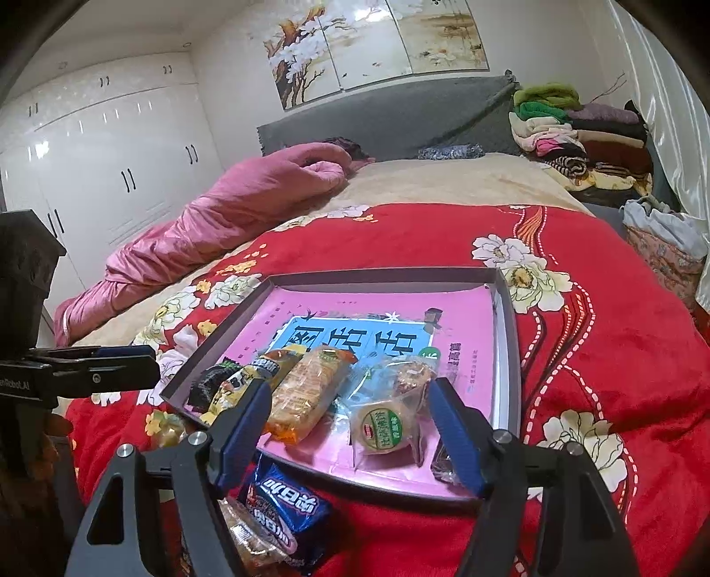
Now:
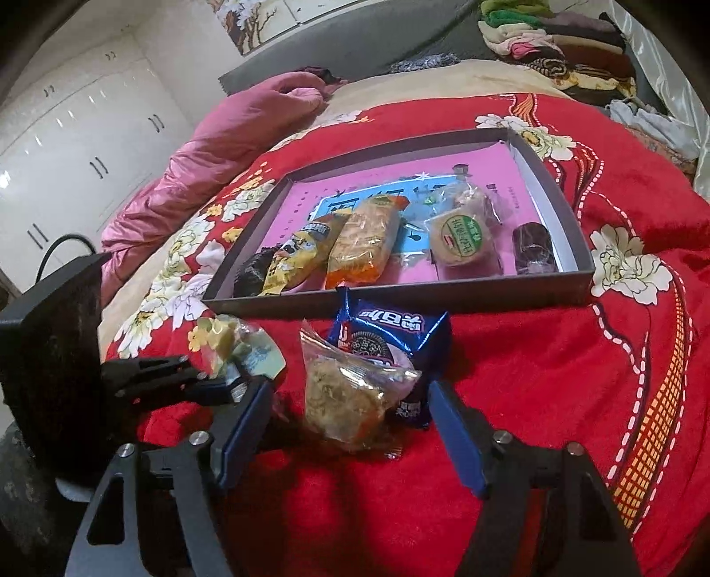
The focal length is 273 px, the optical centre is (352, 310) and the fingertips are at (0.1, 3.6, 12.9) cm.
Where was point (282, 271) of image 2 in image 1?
[222, 406]
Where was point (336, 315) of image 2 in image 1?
[249, 473]
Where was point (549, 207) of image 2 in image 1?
[505, 389]
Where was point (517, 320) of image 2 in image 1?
[412, 522]
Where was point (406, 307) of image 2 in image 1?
[310, 484]
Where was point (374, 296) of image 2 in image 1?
[285, 466]
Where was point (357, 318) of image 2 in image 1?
[261, 485]
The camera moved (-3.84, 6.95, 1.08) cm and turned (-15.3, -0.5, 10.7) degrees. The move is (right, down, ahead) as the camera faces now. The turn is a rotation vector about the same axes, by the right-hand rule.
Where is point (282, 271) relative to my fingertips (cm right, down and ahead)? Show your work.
Match in image 1: (222, 406)
Lens distortion: too large to triangulate
Depth ≈ 19.2 cm
Right of the camera ≈ -5.1 cm
Down from the camera ≈ -2.8 cm
From the fingertips = (right, down, depth) - fingertips = (-5.1, -2.8, 19.2) - (0.1, 3.6, 12.9) = (-5.2, -6.4, 6.3) cm
Is that point where the fingertips would close? no
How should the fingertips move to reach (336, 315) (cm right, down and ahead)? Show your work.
Match in image 1: (249, 473)
Lens distortion: too large to triangulate
Depth ≈ 18.0 cm
Right of the camera = (x - centre x) * depth / focal length = (336 - 352) * 18.0 / 273 = -1.1 cm
Down from the camera = (y - centre y) * depth / focal length = (315 - 310) * 18.0 / 273 = 0.3 cm
From the fingertips = (right, down, depth) - fingertips = (-1.1, 0.3, 18.0) - (0.1, 3.6, 12.9) = (-1.2, -3.3, 5.1) cm
Is that point where the fingertips would close? no
